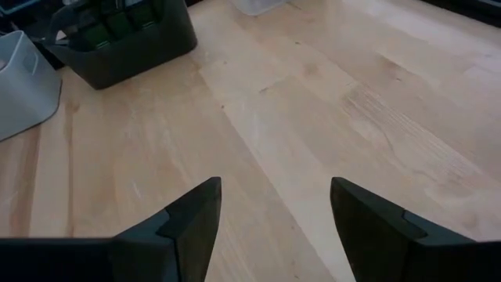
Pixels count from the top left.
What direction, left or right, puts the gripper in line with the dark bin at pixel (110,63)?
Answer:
left
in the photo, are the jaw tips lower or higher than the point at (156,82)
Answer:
lower
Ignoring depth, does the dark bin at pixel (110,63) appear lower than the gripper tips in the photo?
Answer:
no
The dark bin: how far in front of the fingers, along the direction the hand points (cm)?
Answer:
27.6
